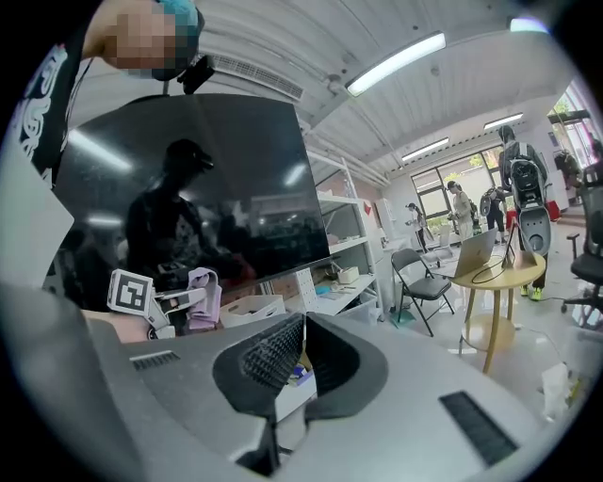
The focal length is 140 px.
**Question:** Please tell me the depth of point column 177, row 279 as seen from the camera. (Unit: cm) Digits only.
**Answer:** 28.3

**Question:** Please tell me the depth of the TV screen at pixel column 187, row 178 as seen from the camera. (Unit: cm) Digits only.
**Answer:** 30.9

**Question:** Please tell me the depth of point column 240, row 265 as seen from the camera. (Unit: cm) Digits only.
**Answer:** 36.7

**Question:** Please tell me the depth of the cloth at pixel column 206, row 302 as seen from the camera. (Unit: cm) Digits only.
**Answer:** 25.9

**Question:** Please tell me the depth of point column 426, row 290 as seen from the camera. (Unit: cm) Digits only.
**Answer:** 110.5

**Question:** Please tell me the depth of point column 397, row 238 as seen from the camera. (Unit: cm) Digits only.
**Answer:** 364.0

